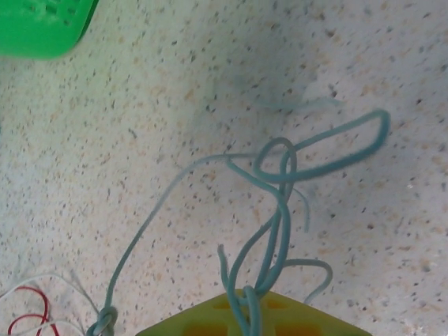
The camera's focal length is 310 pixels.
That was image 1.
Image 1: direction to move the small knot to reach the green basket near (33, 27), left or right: left
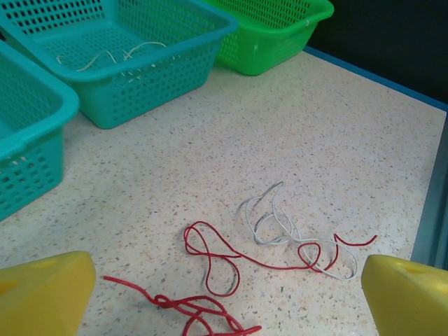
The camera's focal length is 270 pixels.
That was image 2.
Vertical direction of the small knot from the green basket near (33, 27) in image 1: down
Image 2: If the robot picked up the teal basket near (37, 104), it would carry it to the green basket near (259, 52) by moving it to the right in the frame.
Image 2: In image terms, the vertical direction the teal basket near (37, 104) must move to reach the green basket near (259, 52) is up.
